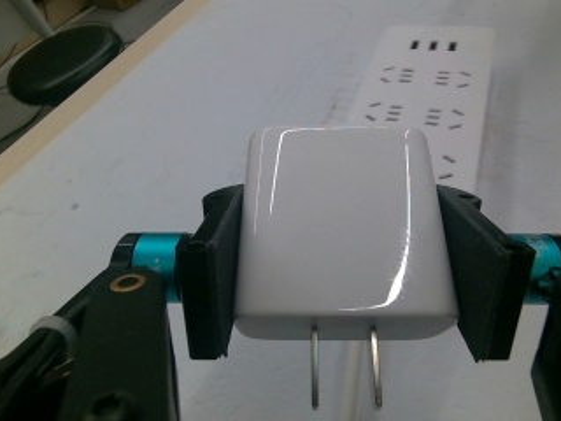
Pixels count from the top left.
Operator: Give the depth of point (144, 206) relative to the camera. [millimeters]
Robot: 286 mm
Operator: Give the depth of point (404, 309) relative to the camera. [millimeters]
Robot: 84 mm
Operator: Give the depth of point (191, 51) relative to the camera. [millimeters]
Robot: 417 mm
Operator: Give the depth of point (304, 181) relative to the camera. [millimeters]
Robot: 101 mm
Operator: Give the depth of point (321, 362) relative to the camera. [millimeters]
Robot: 189 mm
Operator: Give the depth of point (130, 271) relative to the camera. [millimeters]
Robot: 76 mm
